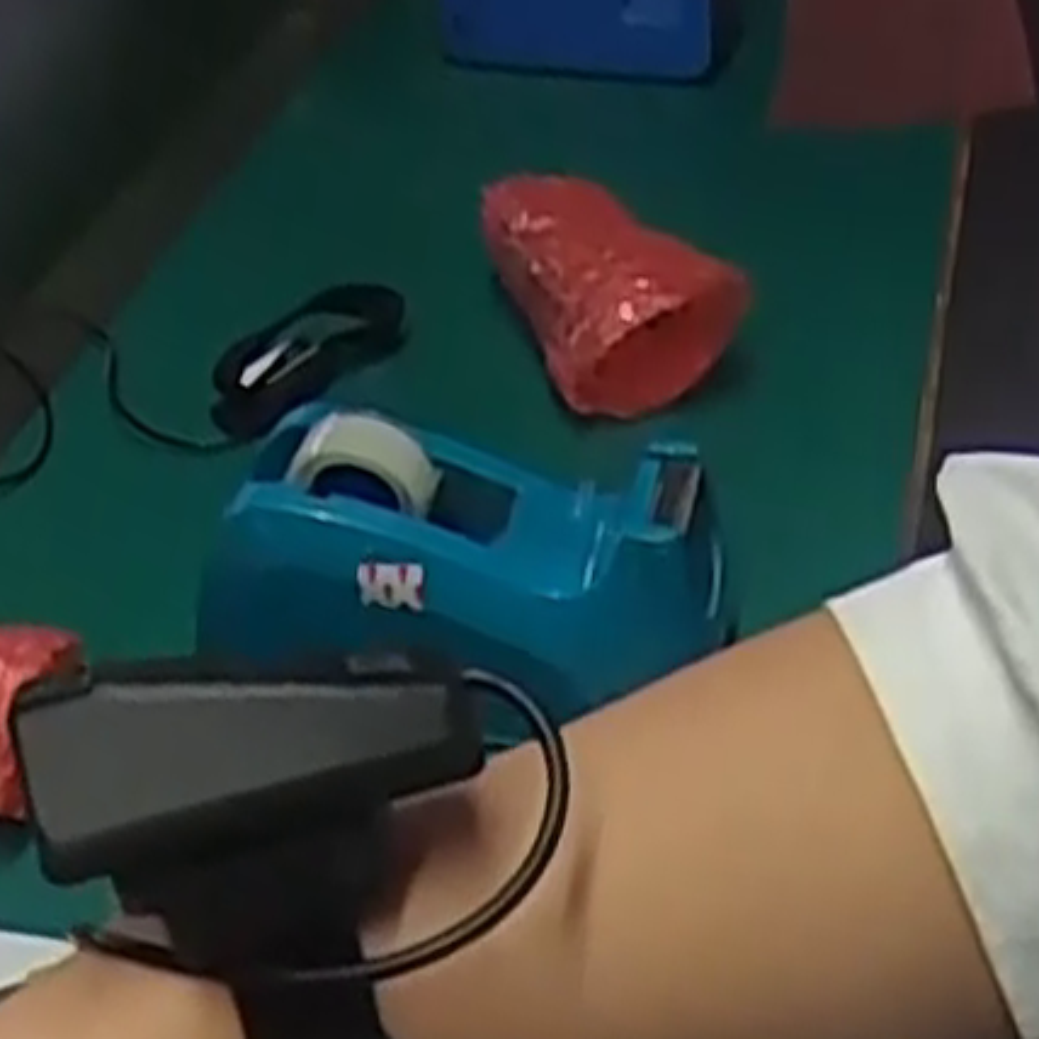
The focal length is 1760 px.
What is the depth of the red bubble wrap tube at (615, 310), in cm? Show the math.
Edge pixels: (502, 285), (750, 286)
Real size ≈ 8.7 cm
Size in the image = sqrt((750 - 502)^2 + (286 - 285)^2) = 248 px
Depth = focal length * real size / size in the image = 1760 * 8.7 / 248 = 61.7 cm
